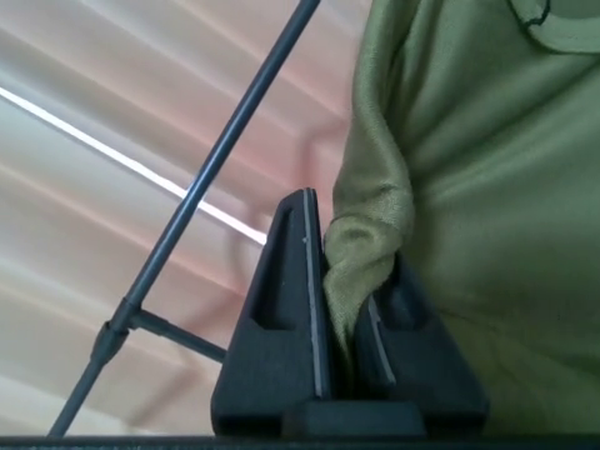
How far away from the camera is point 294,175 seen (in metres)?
0.72

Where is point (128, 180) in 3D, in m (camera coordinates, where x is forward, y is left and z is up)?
(0.635, 0.270, 0.070)

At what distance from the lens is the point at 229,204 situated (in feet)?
2.19

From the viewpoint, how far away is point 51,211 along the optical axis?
0.63 meters

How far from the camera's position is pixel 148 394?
2.293 ft

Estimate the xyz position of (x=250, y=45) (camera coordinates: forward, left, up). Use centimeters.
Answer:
(67.1, 8.2, 29.7)

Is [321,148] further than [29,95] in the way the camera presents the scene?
Yes

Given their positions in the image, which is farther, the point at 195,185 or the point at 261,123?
the point at 261,123

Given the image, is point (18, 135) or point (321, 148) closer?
point (18, 135)

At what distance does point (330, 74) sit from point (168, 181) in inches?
12.96

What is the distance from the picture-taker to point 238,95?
670 mm

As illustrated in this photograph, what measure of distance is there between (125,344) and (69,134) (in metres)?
0.35

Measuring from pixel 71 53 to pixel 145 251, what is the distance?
1.061 ft

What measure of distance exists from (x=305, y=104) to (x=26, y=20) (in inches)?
16.99

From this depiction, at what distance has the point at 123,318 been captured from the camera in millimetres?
505

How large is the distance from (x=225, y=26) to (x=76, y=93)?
25.3cm

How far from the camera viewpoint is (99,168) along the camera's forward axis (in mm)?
622

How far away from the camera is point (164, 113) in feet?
2.14

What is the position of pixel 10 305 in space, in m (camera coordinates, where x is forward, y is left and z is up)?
(0.624, 0.451, -0.126)

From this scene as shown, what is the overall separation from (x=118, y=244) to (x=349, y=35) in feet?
1.73

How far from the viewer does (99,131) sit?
24.07 inches
